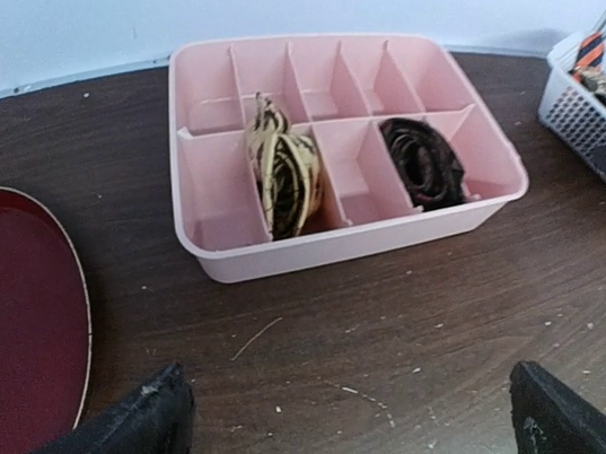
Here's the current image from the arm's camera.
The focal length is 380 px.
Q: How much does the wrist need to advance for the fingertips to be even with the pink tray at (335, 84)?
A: 0.376 meters
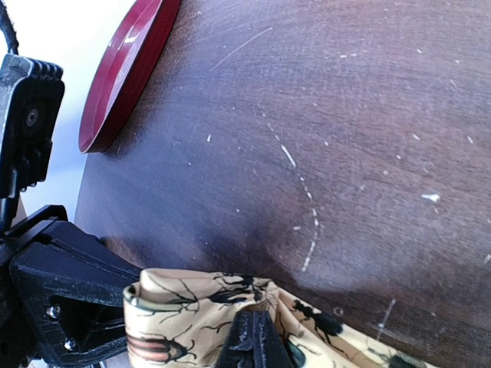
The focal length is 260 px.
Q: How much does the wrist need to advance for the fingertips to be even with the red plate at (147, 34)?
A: 0.206 meters
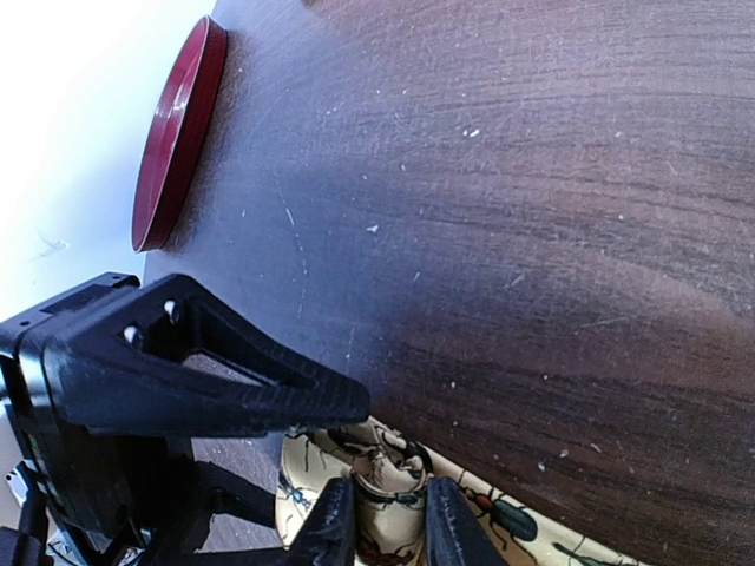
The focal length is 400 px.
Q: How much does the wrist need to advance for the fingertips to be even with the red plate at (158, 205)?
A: 0.272 meters
